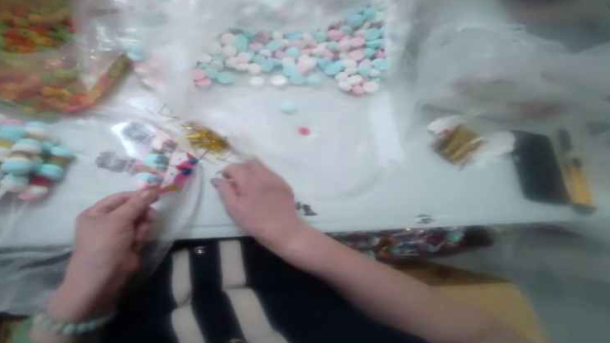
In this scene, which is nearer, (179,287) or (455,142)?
(179,287)

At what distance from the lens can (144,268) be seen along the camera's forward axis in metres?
0.281

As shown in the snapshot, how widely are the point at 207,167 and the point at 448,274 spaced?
30.90 inches

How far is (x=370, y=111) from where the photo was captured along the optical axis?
1.639ft

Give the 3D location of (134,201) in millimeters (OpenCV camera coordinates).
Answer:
(-184, 47, 261)

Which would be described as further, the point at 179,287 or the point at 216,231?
the point at 216,231

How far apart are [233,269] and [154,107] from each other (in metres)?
0.310

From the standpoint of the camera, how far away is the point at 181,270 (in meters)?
0.306

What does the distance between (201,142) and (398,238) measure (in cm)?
57.5

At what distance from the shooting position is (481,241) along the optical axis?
0.854m

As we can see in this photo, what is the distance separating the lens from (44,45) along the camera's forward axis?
28.9cm

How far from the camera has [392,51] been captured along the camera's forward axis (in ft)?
1.624

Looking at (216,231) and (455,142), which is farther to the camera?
(455,142)

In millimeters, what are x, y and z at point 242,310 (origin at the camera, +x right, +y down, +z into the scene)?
(-56, 152, 245)

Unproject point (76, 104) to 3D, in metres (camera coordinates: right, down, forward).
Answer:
(-0.320, -0.120, 0.288)

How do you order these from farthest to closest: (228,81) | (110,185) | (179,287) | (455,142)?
(455,142), (228,81), (110,185), (179,287)

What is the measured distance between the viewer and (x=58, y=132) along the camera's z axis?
0.945 feet

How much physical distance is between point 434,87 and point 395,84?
0.200 ft

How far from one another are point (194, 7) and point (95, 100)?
0.779ft

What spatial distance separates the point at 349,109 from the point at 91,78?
0.424 m

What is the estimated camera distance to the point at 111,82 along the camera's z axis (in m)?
0.319

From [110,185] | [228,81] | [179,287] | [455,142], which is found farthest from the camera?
[455,142]

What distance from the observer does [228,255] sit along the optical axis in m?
0.337
